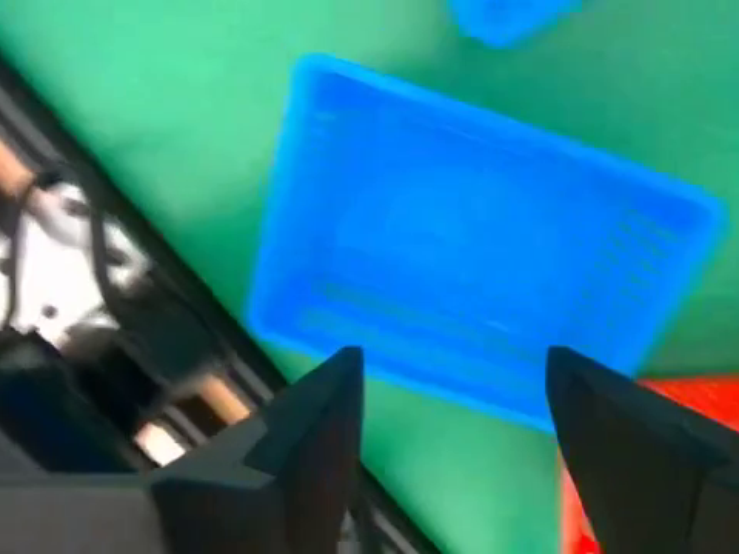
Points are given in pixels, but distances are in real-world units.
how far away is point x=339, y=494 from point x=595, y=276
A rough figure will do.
approx. 194 millimetres
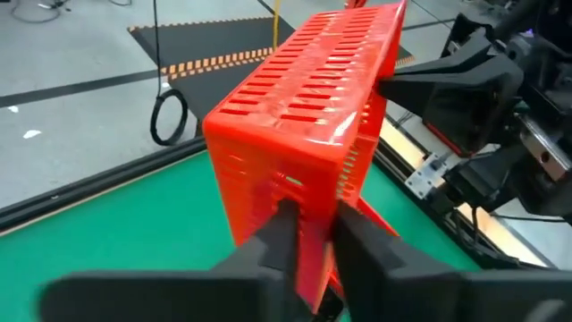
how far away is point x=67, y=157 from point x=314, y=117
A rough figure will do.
approx. 1553 millimetres
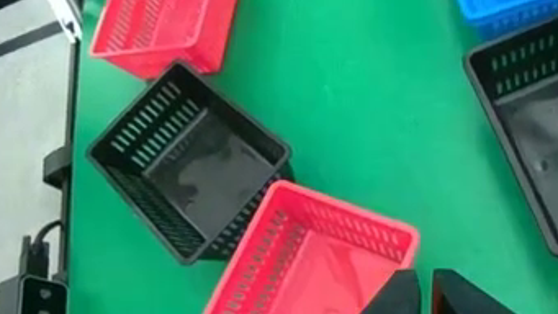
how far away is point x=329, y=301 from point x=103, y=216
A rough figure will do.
approx. 236 millimetres
